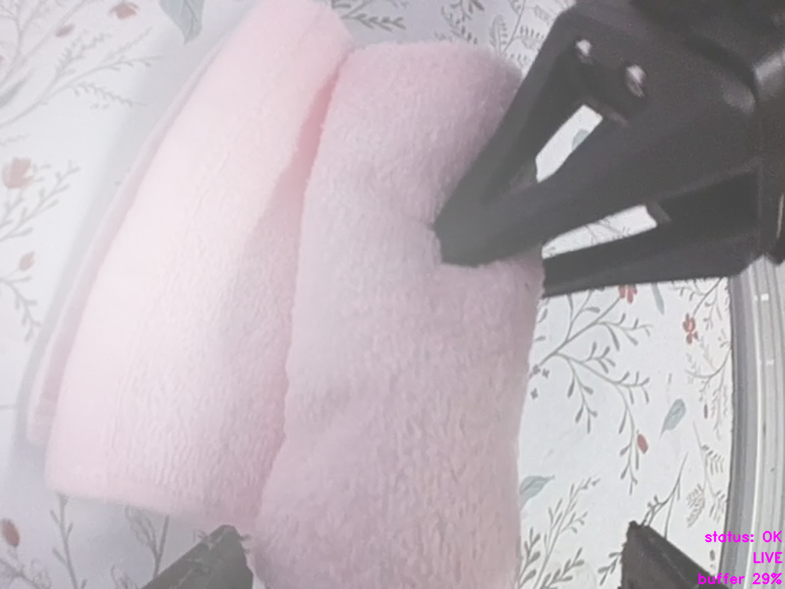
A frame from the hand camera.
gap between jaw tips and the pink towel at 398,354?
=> 46 millimetres
